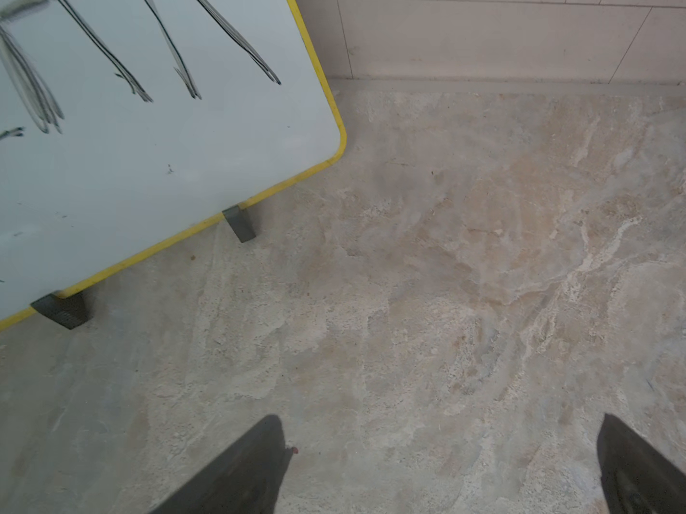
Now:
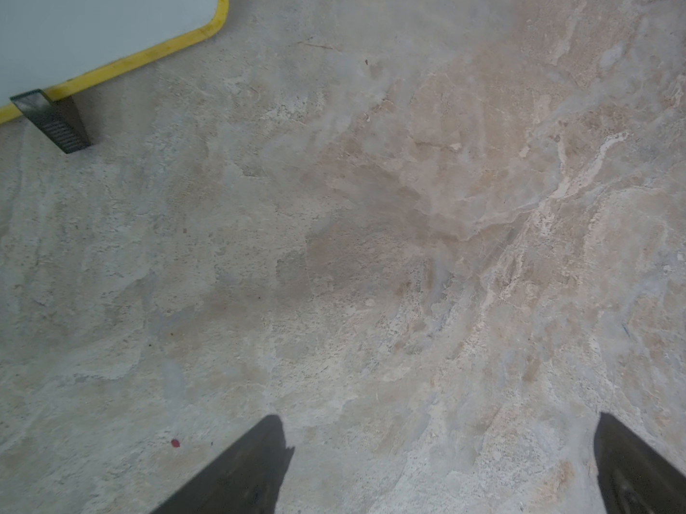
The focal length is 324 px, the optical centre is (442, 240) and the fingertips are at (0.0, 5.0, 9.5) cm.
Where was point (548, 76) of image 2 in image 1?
[570, 176]
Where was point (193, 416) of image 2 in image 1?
[308, 431]
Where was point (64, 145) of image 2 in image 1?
[242, 237]
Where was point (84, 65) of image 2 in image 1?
[259, 187]
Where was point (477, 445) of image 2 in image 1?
[520, 476]
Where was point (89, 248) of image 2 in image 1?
[249, 305]
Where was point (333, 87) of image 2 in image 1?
[409, 192]
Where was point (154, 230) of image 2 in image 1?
[289, 293]
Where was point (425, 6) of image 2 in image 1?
[474, 130]
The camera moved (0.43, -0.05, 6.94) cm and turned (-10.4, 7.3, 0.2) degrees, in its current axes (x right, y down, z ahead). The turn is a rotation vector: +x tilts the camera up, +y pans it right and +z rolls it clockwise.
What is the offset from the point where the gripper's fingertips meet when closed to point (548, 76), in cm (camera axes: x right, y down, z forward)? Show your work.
In image 1: (570, 176)
Lens distortion: small, but non-square pixels can throw off triangulation
Depth ≈ 25.4 cm
Right of the camera ≈ 8.4 cm
Down from the camera ≈ -12.1 cm
Offset = (right, down, depth) − fingertips = (8.4, -12.1, 25.4) − (0.0, 5.0, 9.5) = (8.4, -17.1, 15.9) cm
Would the fingertips close on that exact spot? no
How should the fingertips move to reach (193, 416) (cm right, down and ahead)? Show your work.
In image 1: (308, 431)
Lens distortion: small
With the camera's turn undone = (308, 431) rotated by (10.4, -7.3, -0.2) degrees = (272, 368)
Disparity in x = 272 − 193 = 79 px
Pixels from centre = 272 − 442 = -170 px
Depth = (focal length × move right − pixels from centre × move ahead) ÷ disparity = (324 × 0.43 − (-170) × 6.94) ÷ 79 = (139.32 − (-1179.8)) ÷ 79 = 1319.12 ÷ 79 = 16.7 cm
Right of the camera ≈ -12.8 cm
Down from the camera ≈ 8.5 cm
Offset = (right, down, depth) − fingertips = (-12.8, 8.5, 16.7) − (0.0, 5.0, 9.5) = (-12.8, 3.5, 7.2) cm
Would the fingertips close on that exact spot? no
